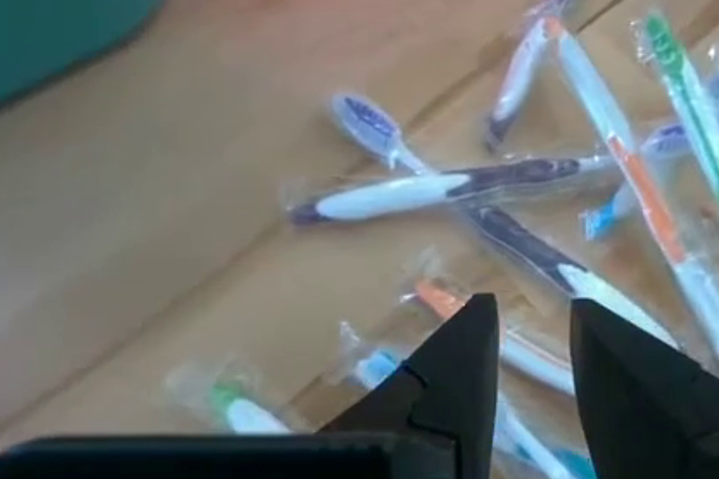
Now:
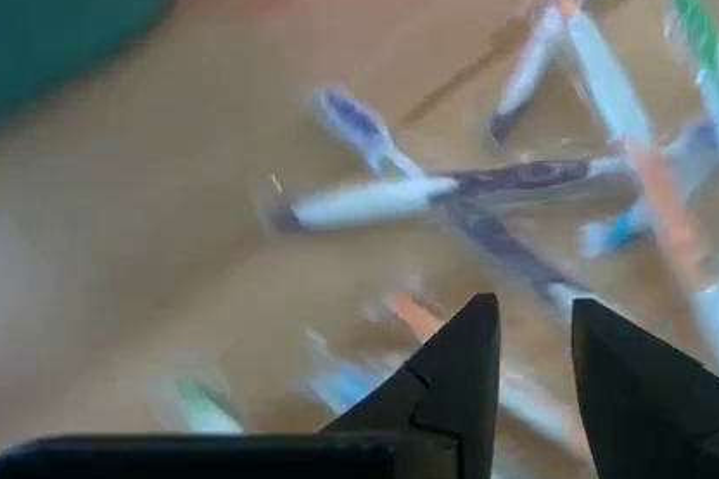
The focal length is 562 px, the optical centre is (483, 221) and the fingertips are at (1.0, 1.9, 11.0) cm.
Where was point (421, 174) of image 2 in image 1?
[432, 170]
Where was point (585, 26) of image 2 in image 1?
[571, 44]
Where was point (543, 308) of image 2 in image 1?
[549, 287]
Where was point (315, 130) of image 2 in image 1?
[328, 132]
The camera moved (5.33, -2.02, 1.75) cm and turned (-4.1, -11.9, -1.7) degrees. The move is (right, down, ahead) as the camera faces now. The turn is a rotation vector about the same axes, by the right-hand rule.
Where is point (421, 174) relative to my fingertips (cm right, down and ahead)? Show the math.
In image 1: (432, 170)
Lens distortion: small
Corrected for the turn = (432, 170) rotated by (4.1, 11.9, 1.7) degrees = (551, 129)
Parallax in x = 551 - 421 = 130 px
Pixels from centre = 551 - 483 = 68 px
Depth = (focal length * move right - pixels from centre * move ahead) / parallax = (562 * 5.33 - 68 * 1.75) / 130 = (2995.46 - 119) / 130 = 2876.46 / 130 = 22.1 cm
Right of the camera = (x - centre x) * depth / focal length = (421 - 483) * 22.1 / 562 = -2.4 cm
Down from the camera = (y - centre y) * depth / focal length = (174 - 221) * 22.1 / 562 = -1.8 cm
Offset = (right, down, depth) - fingertips = (-2.4, -1.8, 22.1) - (1.0, 1.9, 11.0) = (-3.4, -3.7, 11.1) cm
Between the fingers? no
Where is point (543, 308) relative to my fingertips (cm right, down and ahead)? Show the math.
In image 1: (549, 287)
Lens distortion: small
Corrected for the turn = (549, 287) rotated by (4.1, 11.9, 1.7) degrees = (670, 252)
Parallax in x = 670 - 543 = 127 px
Pixels from centre = 670 - 483 = 187 px
Depth = (focal length * move right - pixels from centre * move ahead) / parallax = (562 * 5.33 - 187 * 1.75) / 127 = (2995.46 - 327.25) / 127 = 2668.21 / 127 = 21.0 cm
Right of the camera = (x - centre x) * depth / focal length = (543 - 483) * 21.0 / 562 = 2.2 cm
Down from the camera = (y - centre y) * depth / focal length = (308 - 221) * 21.0 / 562 = 3.3 cm
Offset = (right, down, depth) - fingertips = (2.2, 3.3, 21.0) - (1.0, 1.9, 11.0) = (1.2, 1.4, 10.0) cm
Between the fingers? no
